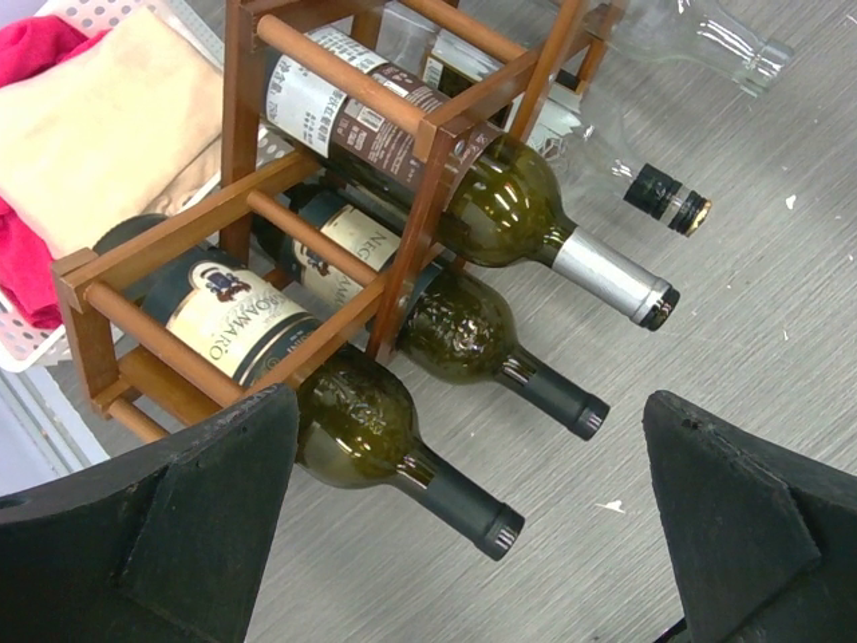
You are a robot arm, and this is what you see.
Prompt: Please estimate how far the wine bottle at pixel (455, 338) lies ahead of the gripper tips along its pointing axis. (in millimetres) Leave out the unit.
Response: 156

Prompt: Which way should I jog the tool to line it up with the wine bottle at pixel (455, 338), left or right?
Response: left

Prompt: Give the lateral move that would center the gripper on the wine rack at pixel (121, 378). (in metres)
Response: left: 0.217

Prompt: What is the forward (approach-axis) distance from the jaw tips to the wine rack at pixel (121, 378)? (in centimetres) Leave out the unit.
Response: 12.0

